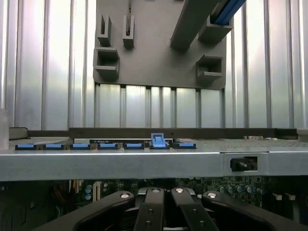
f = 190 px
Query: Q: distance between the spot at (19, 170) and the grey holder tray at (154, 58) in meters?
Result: Roughly 0.239 meters.
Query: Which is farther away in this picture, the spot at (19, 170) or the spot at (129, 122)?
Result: The spot at (129, 122).
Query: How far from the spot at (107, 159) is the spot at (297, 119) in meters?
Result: Roughly 0.333 meters.
